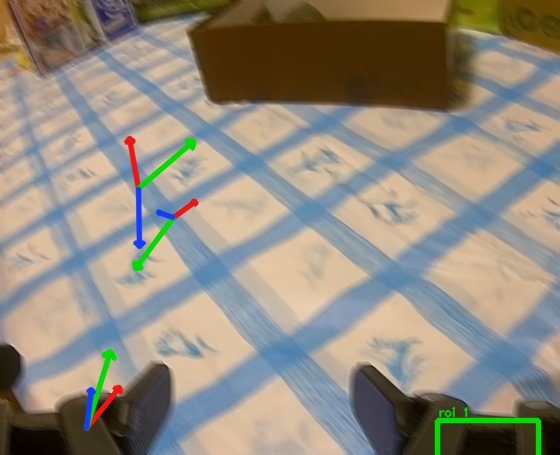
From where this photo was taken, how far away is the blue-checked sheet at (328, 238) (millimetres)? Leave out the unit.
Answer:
430
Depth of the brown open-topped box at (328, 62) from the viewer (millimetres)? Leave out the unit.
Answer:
569
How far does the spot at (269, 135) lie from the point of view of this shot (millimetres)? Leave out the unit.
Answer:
580
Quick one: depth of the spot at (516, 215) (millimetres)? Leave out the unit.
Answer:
402
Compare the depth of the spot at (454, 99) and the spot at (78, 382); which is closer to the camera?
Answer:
spot at (78, 382)
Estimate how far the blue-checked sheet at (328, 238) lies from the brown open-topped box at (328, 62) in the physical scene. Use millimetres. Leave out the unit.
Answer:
256
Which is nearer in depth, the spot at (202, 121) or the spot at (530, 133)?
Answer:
spot at (530, 133)
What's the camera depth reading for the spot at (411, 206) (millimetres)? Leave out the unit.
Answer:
441
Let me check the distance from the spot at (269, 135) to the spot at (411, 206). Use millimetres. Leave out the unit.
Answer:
215
